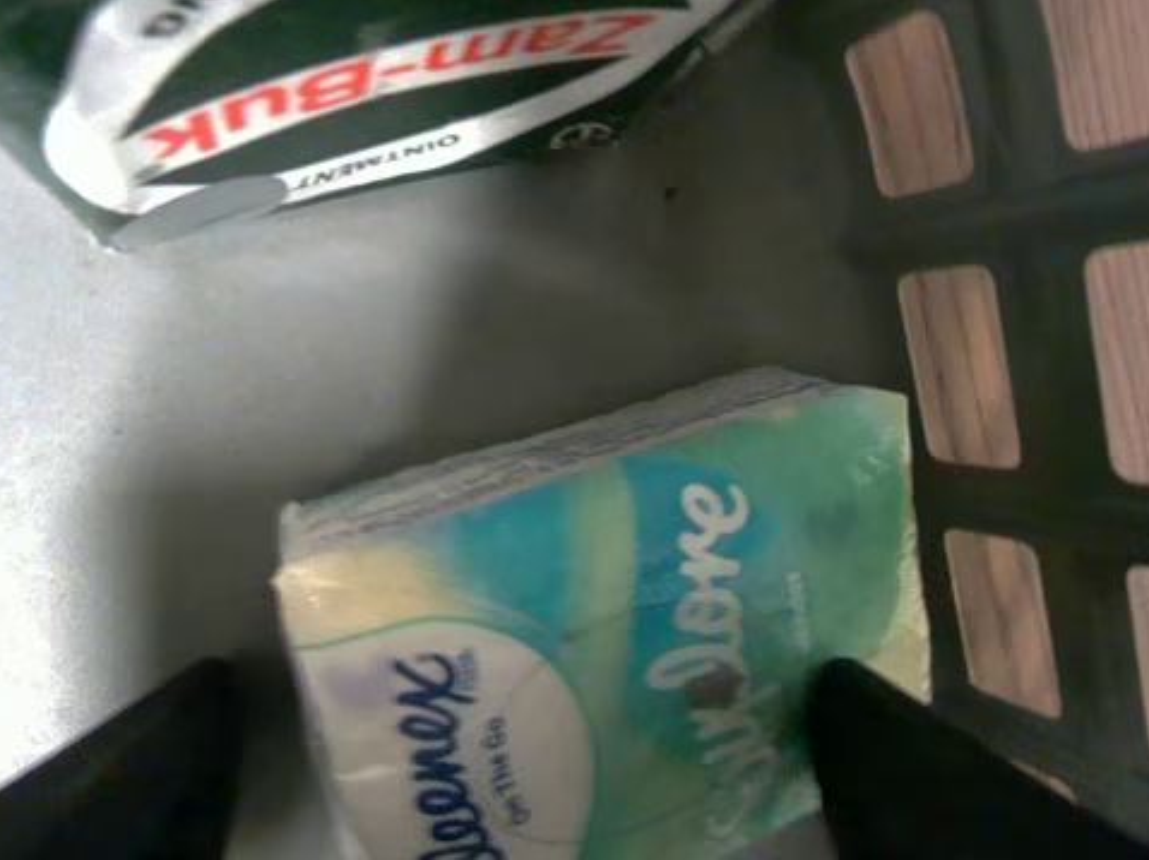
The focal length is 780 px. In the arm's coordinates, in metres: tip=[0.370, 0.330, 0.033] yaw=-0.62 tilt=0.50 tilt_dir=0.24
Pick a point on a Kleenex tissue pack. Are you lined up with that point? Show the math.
Kleenex tissue pack: pixel (611, 623)
Spot straight below the gripper: (510, 704)
Gap right in the image ~ 0.005 m
Gap up in the image ~ 0.015 m
Image right, in the arm's axes = (cos(yaw), sin(yaw)) = (cos(-0.62), sin(-0.62)) = (0.814, -0.581)
Image up, in the arm's axes = (-sin(yaw), cos(yaw)) = (0.581, 0.814)
Move = gap right * image right + gap up * image up = 0.005 * (0.814, -0.581) + 0.015 * (0.581, 0.814) = (0.013, 0.009) m
Goal = tip + move = (0.370, 0.330) + (0.013, 0.009) = (0.383, 0.339) m
Length of the move = sqrt(0.013**2 + 0.009**2) = 0.016 m
Lined up (within 0.02 m)? 0.016 < 0.02, so yes
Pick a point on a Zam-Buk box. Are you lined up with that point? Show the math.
Zam-Buk box: pixel (393, 104)
Spot straight below the gripper: (510, 704)
Gap right in the image ~ -0.016 m
Gap up in the image ~ 0.064 m
Image right, in the arm's axes = (cos(yaw), sin(yaw)) = (cos(-0.62), sin(-0.62)) = (0.814, -0.581)
Image up, in the arm's axes = (-sin(yaw), cos(yaw)) = (0.581, 0.814)
Move = gap right * image right + gap up * image up = -0.016 * (0.814, -0.581) + 0.064 * (0.581, 0.814) = (0.024, 0.061) m
Goal = tip + move = (0.370, 0.330) + (0.024, 0.061) = (0.394, 0.391) m
Length of the move = sqrt(0.024**2 + 0.061**2) = 0.066 m
Lined up (within 0.02 m)? 0.066 >= 0.02, so no
